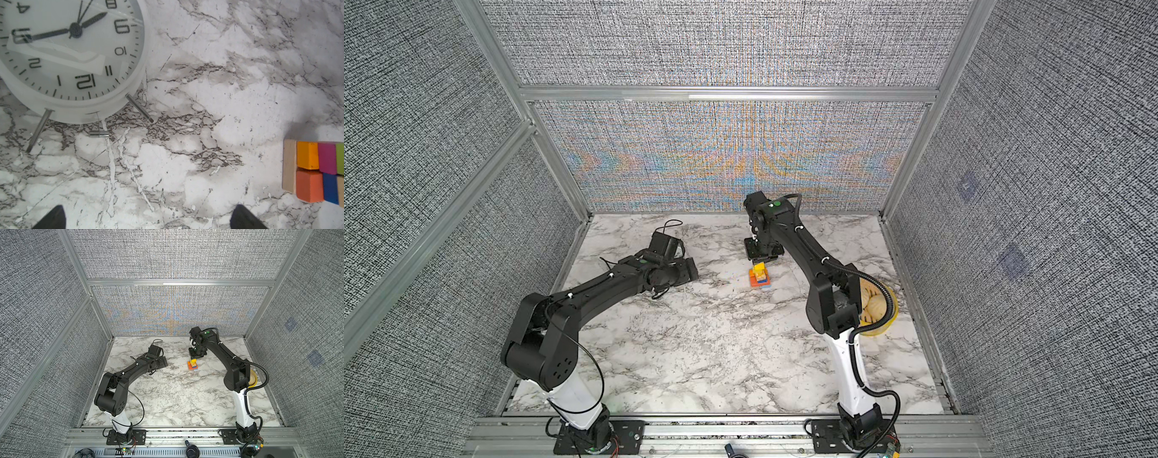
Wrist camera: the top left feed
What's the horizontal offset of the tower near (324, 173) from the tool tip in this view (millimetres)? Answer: right: 201 millimetres
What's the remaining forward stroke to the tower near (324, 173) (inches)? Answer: 3.7 inches
